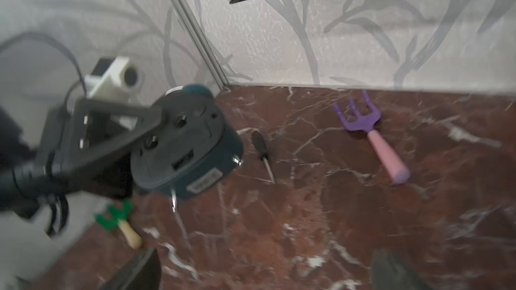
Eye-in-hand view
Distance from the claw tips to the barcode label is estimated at 13 centimetres.
